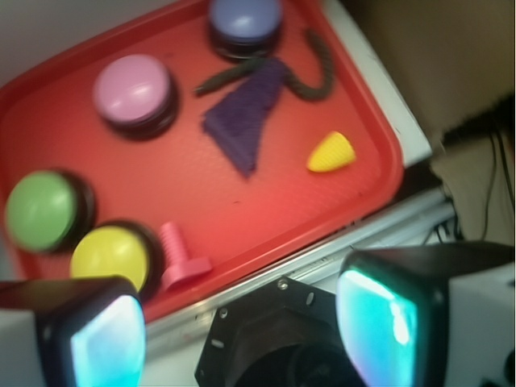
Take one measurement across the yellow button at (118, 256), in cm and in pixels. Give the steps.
Real span ~ 6.7 cm
Opposite edges: (76, 248), (148, 262)
Span in the image = sqrt((148 - 76)**2 + (262 - 248)**2) = 73 px
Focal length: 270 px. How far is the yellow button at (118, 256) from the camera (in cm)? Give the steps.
Distance = focal length * real span / span in the image = 270 * 6.7 / 73 = 24.8 cm
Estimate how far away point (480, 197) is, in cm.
25.8
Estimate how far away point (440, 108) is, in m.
0.267
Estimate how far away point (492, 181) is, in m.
0.260
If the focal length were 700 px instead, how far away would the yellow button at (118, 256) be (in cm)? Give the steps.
Distance = focal length * real span / span in the image = 700 * 6.7 / 73 = 64.2 cm
